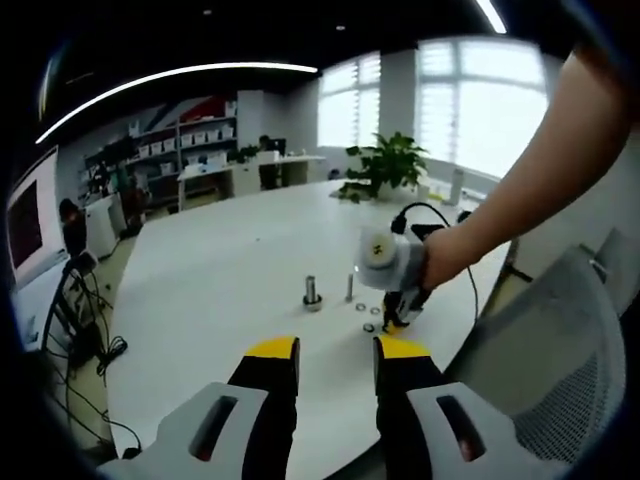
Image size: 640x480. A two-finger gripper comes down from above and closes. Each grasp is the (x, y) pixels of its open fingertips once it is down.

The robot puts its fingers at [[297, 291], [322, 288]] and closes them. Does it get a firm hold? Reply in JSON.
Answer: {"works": true}

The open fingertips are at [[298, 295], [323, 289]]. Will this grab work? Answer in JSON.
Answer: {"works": true}

